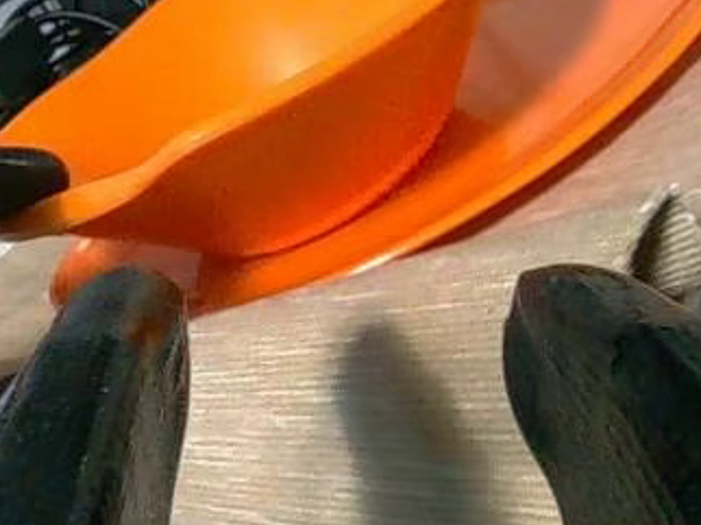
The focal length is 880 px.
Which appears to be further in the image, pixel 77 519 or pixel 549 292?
pixel 549 292

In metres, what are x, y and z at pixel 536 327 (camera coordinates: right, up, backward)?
(0.020, -0.007, -0.095)

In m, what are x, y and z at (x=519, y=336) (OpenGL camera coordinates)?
(0.019, -0.008, -0.102)

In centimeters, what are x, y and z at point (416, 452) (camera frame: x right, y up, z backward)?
(1.0, -2.9, -13.9)

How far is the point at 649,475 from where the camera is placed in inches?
2.84

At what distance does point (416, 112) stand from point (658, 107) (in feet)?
0.176

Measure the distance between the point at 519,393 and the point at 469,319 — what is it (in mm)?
38

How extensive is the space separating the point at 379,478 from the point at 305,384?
1.10 inches

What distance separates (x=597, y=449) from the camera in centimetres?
8.2

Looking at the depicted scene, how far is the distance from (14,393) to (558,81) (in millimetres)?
179

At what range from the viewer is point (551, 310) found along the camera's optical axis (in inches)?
3.65

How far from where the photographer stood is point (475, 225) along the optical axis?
0.669 ft

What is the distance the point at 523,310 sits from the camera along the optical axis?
3.95 inches

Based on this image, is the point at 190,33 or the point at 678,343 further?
the point at 190,33

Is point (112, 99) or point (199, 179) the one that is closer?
point (199, 179)

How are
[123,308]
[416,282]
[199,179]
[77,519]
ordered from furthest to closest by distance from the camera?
[199,179] → [416,282] → [123,308] → [77,519]

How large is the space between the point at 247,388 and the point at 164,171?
47mm

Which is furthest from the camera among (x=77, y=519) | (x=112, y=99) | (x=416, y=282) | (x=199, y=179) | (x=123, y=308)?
(x=112, y=99)

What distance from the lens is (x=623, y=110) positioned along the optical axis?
197 millimetres

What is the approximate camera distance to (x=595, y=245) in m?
0.129

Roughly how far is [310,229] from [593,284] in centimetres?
13.7

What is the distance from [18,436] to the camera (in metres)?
0.066

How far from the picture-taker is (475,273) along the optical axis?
0.144 meters
